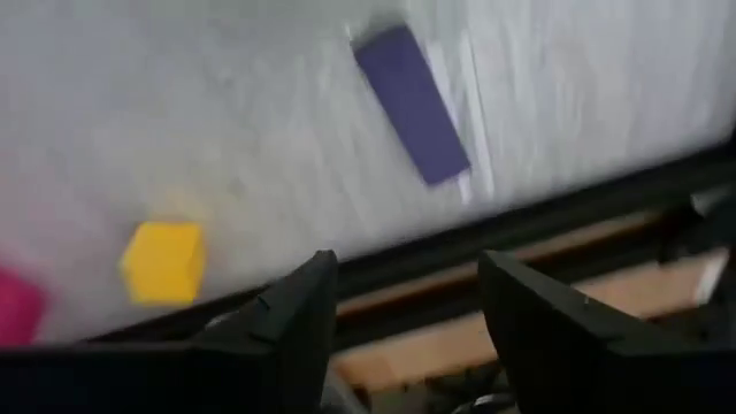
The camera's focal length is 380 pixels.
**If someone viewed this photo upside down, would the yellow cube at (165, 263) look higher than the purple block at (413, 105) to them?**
Yes.

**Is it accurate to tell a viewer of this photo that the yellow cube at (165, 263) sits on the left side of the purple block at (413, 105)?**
Yes.

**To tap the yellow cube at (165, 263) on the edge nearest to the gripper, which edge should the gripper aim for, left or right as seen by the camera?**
Right.

